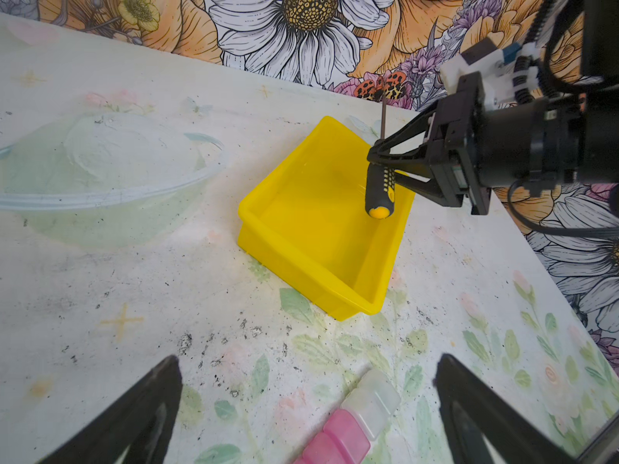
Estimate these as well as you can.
[request] Report the depth value at the spot at (49, 141).
[reply] 0.295 meters, roughly.
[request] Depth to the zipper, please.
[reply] No zipper in view, so I can't say.
[request] Along the viewing direction, how far away is the spot at (411, 97)?
[reply] Roughly 0.661 meters.
[request] What's the length of the vector from the spot at (269, 75) to the bin at (309, 277)?
[reply] Best guess: 0.442 meters.
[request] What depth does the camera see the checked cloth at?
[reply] There isn't a checked cloth in this view.
[request] Point to a screwdriver, then give the depth in m.
[reply] (378, 188), 0.245 meters
